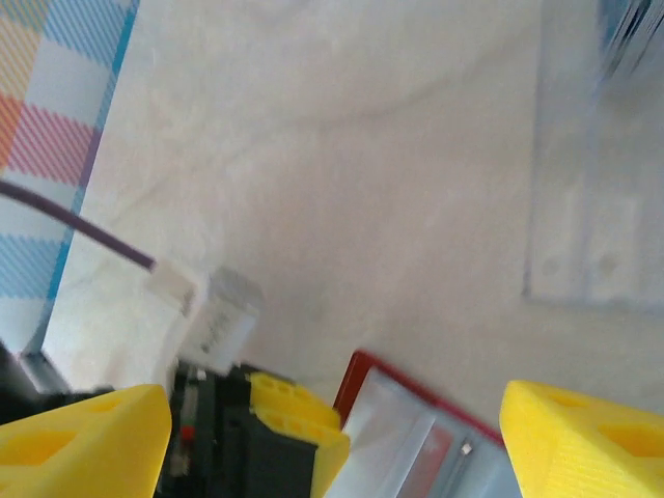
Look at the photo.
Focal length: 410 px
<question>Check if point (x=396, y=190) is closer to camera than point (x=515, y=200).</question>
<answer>No.</answer>
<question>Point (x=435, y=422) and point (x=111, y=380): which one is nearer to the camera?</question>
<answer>Point (x=435, y=422).</answer>
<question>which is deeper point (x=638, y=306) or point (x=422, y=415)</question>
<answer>Point (x=422, y=415).</answer>
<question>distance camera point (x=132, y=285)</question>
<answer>436 mm.</answer>
